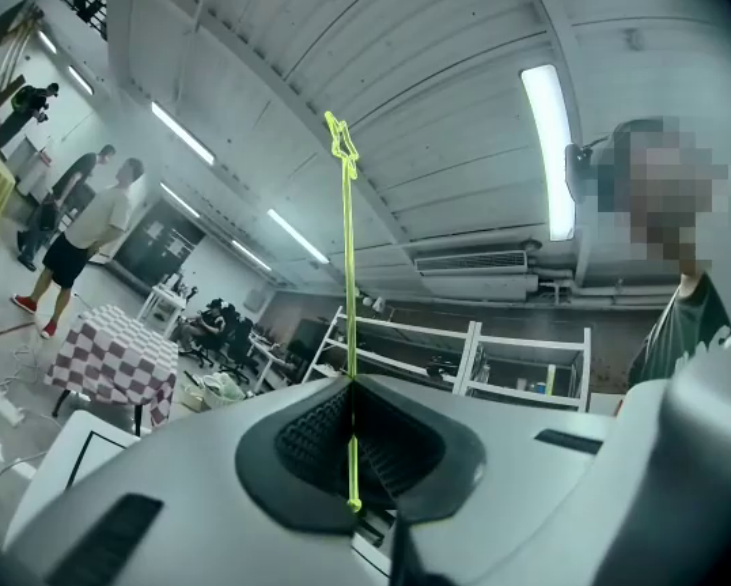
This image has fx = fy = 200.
<question>For this image, determine the depth of the surface at (169, 257). Report lengths in feet. Roughly is fine. Answer in JSON.</question>
<answer>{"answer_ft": 13}</answer>
<question>Estimate how far from the lens the surface at (333, 174) is. Report lengths in feet. Roughly is fine. Answer in JSON.</question>
<answer>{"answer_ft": 7}</answer>
<question>Find the depth of the surface at (427, 211). Report lengths in feet. Roughly is fine. Answer in JSON.</question>
<answer>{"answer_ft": 7}</answer>
<question>Work out how far the surface at (339, 371) is from the camera's viewpoint. Report lengths in feet. Roughly is fine. Answer in JSON.</question>
<answer>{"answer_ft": 9}</answer>
<question>what is distance of the surface at (196, 169) to the camera
Report lengths in feet. Roughly is fine. Answer in JSON.</question>
<answer>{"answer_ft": 9}</answer>
